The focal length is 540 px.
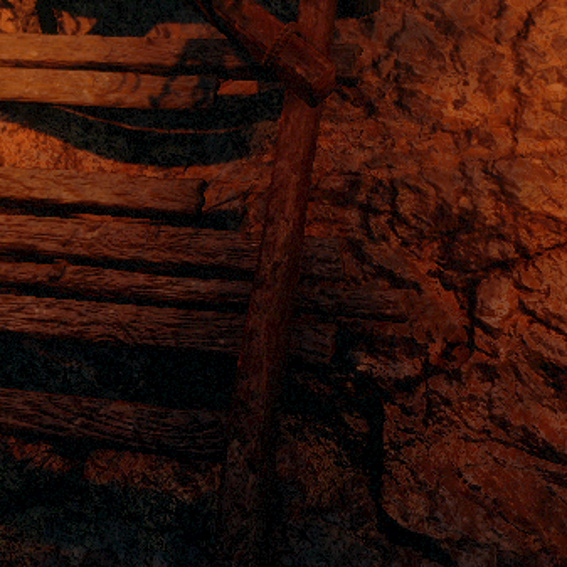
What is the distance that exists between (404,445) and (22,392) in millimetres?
2057

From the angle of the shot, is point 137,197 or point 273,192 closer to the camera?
point 273,192

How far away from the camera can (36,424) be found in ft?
9.17

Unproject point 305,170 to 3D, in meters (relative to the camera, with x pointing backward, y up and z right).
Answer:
(-2.94, 0.57, 0.12)

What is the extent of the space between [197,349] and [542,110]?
2.61 metres

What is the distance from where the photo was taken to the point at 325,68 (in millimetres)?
2911

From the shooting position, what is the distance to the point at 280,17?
4.15 m

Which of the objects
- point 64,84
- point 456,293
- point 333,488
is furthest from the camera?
point 64,84

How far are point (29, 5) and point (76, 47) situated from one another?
1.50ft

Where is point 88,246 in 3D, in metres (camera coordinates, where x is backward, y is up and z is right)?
(-3.19, 0.18, -1.11)

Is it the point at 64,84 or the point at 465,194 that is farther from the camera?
the point at 64,84

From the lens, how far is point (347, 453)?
2.83 meters

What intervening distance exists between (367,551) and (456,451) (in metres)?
0.71

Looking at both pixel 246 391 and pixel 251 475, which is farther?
pixel 246 391

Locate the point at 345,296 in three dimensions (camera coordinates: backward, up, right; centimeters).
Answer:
(-289, -9, 34)

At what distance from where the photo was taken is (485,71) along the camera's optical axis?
3.69 metres

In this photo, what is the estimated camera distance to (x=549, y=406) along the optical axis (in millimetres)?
2858

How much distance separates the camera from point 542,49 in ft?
12.0

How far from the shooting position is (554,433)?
2838 mm

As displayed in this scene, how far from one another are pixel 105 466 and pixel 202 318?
1098 mm

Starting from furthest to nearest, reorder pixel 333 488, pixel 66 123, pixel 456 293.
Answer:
pixel 66 123 > pixel 456 293 > pixel 333 488

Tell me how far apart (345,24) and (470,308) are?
7.24 feet

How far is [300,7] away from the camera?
3.29m
